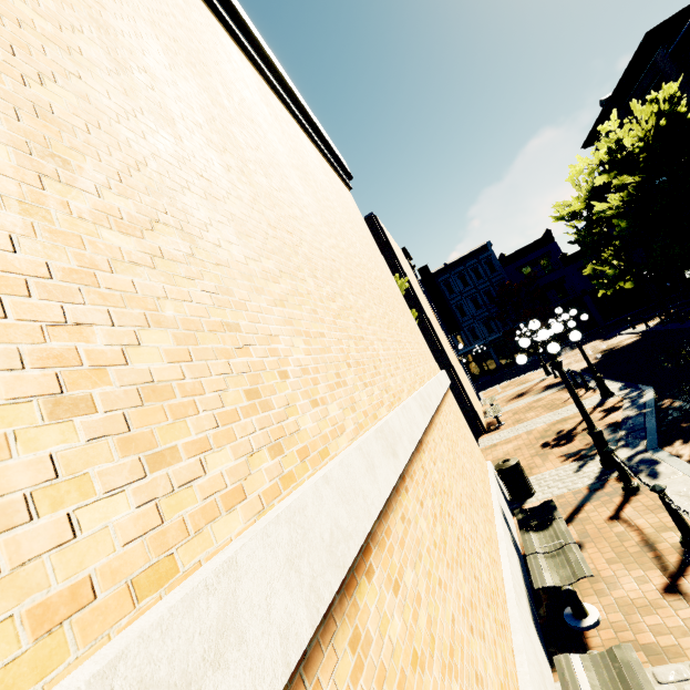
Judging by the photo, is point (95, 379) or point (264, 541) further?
point (264, 541)

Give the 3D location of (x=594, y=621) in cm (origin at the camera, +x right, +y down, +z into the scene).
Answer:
(311, 346, 439)

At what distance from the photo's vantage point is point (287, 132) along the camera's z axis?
5862mm

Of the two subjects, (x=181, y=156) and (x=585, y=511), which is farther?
(x=585, y=511)

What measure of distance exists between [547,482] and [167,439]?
978 cm

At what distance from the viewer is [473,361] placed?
138ft

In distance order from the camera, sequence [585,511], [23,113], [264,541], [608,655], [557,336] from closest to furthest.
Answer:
[264,541] < [23,113] < [608,655] < [585,511] < [557,336]

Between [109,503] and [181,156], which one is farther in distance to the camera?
[181,156]

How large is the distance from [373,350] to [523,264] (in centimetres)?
4014

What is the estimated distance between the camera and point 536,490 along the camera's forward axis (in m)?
8.49

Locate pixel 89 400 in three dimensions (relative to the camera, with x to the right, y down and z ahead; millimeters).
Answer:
(-721, 157, 998)

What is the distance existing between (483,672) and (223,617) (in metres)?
2.70

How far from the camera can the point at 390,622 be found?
1.81 m

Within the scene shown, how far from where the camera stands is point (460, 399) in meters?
16.2

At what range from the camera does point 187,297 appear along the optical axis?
160 centimetres

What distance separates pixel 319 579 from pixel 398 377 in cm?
345

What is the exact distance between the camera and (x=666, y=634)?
3928 mm

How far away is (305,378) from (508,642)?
3.55m

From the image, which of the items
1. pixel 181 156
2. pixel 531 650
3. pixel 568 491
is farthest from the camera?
pixel 568 491

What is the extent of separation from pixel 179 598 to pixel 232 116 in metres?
3.96

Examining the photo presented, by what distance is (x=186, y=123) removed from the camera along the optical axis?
2475 millimetres

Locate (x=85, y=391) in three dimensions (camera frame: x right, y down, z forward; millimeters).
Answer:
(-733, 133, 1002)

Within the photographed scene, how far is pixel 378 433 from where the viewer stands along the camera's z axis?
265cm
